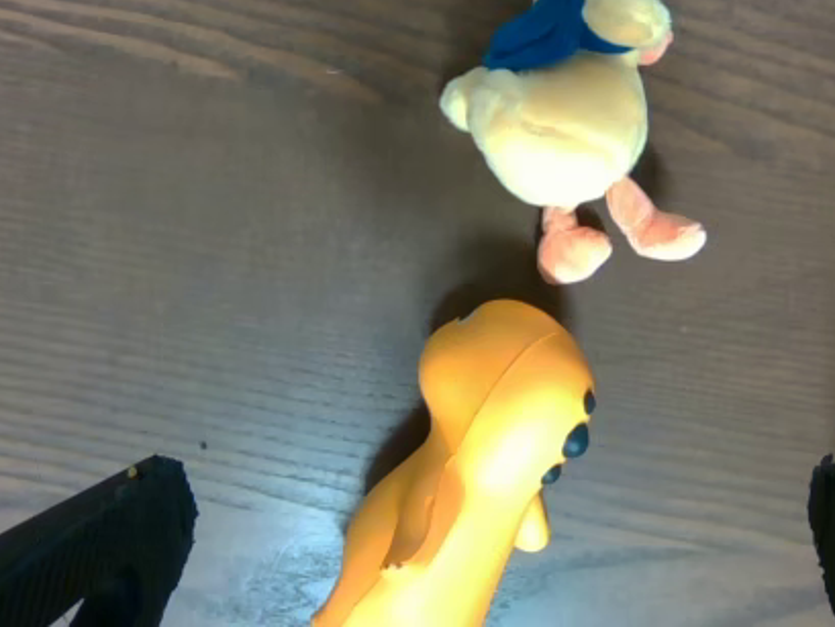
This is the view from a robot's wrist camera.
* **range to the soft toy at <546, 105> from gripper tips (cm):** 16.7
